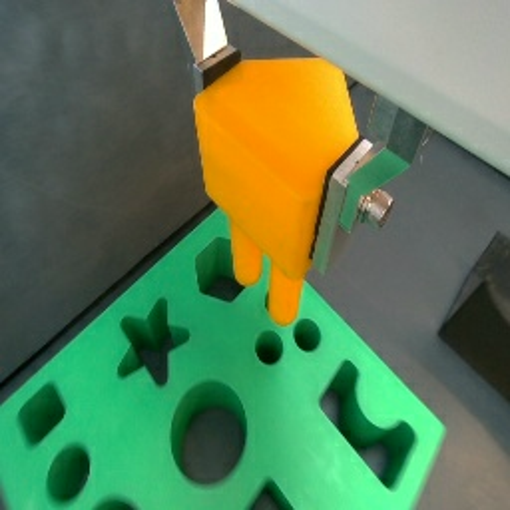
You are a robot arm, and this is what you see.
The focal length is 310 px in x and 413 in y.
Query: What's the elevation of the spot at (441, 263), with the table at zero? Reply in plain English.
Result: It's 0.0 cm up.
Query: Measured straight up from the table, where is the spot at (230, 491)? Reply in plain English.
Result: It's 4.8 cm up.
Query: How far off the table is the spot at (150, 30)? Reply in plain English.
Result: It's 11.9 cm up.
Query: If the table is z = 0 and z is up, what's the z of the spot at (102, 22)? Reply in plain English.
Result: Its height is 13.4 cm.
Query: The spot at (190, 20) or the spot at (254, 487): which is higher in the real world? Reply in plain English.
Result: It's the spot at (190, 20).
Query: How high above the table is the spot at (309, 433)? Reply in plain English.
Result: Its height is 4.9 cm.
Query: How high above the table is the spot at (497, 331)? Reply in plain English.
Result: Its height is 4.7 cm.
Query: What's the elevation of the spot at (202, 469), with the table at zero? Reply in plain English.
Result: It's 0.0 cm up.
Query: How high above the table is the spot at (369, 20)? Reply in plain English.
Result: Its height is 24.6 cm.
